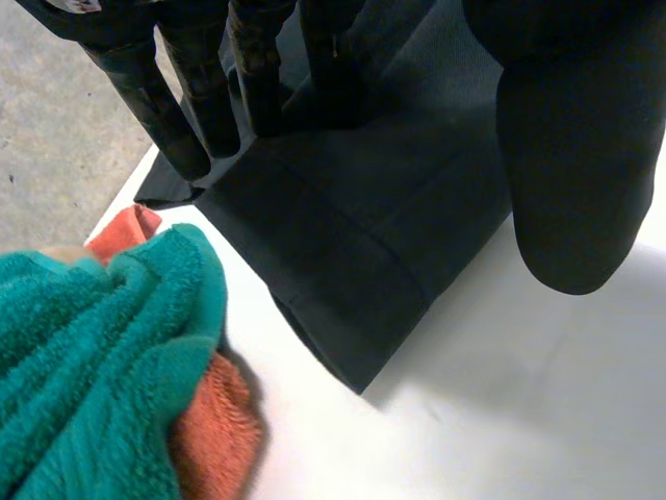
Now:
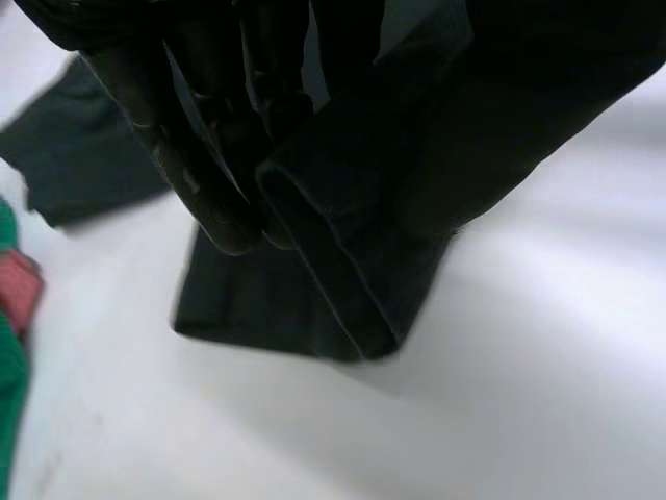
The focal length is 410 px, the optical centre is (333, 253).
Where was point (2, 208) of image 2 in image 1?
[206, 262]
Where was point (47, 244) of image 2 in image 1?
[272, 342]
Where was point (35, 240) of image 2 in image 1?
[251, 327]
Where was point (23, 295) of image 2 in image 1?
[226, 464]
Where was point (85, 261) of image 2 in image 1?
[360, 413]
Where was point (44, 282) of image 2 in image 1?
[264, 433]
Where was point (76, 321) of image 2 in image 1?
out of view
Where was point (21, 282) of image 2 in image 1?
[226, 434]
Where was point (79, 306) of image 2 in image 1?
out of view
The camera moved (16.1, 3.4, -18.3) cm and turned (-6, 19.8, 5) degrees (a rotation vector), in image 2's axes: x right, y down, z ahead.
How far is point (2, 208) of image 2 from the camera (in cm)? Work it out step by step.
Same point in image 1: (206, 262)
Lens distortion: small
Corrected for the turn = (206, 262) rotated by (6, -19.8, -5) degrees = (23, 236)
Disparity in y = 236 − 208 = 28 px
Pixels from centre = 236 − 253 = -17 px
Depth = (focal length × move down − pixels from centre × move ahead) / disparity = (410 × 3.4 − (-17) × (-18.3)) / 28 = (1394 − 311.1) / 28 = 1082.9 / 28 = 38.7 cm
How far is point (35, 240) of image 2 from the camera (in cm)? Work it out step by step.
Same point in image 1: (251, 327)
Lens distortion: small
Corrected for the turn = (251, 327) rotated by (6, -19.8, -5) degrees = (95, 305)
Disparity in y = 305 − 240 = 65 px
Pixels from centre = 305 − 253 = 52 px
Depth = (focal length × move down − pixels from centre × move ahead) / disparity = (410 × 3.4 − 52 × (-18.3)) / 65 = (1394 − (-951.6)) / 65 = 2345.6 / 65 = 36.1 cm
